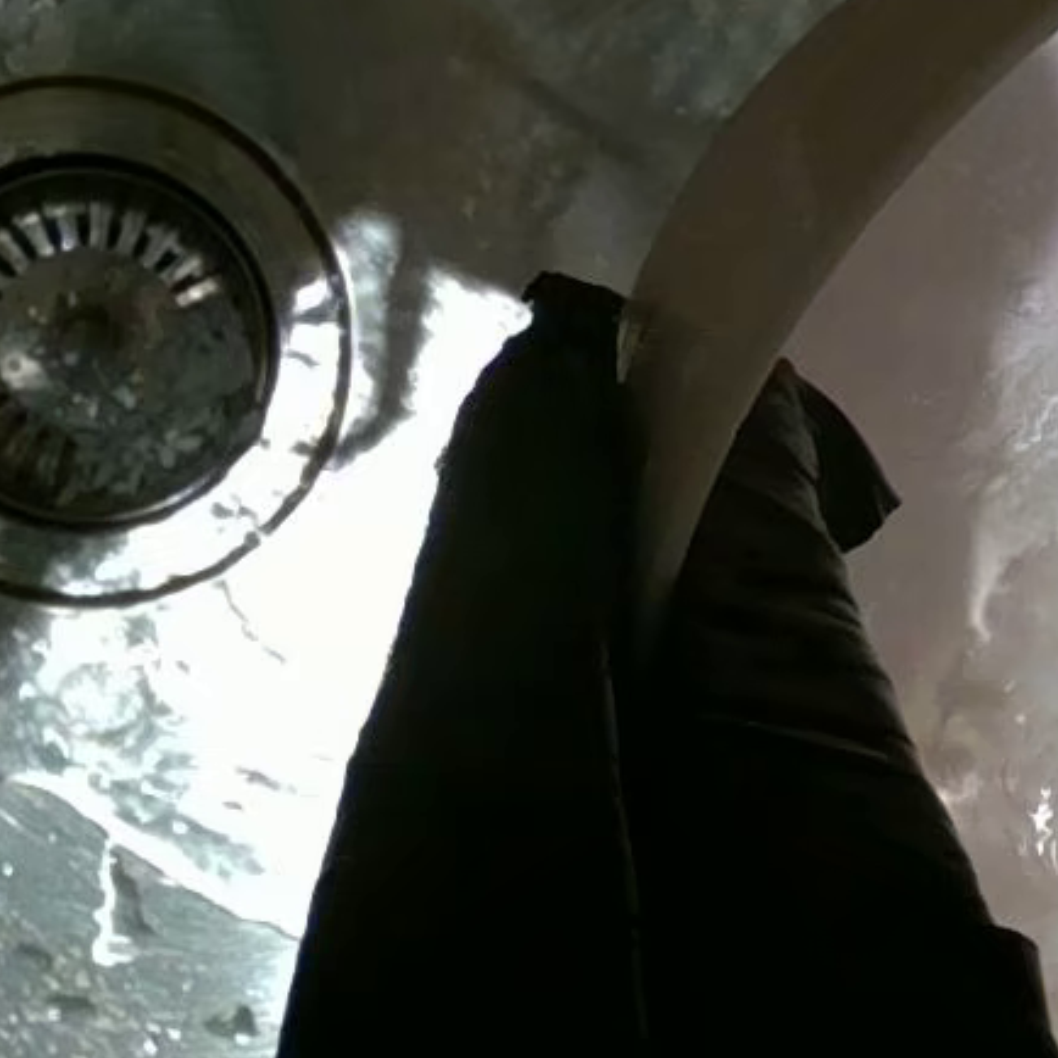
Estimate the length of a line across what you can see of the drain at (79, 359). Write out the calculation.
Real size ≈ 11.7 cm
Endpoints: (79, 81), (79, 600)
Apparent size = 600 - 81 = 519 px
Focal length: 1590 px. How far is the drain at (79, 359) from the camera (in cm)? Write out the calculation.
Depth = focal length * real size / apparent size = 1590 * 11.7 / 519 = 35.8 cm
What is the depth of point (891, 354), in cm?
16.1
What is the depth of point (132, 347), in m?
0.361
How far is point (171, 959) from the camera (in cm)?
39.1
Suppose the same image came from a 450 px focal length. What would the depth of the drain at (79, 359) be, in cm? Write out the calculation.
Depth = focal length * real size / apparent size = 450 * 11.7 / 519 = 10.1 cm
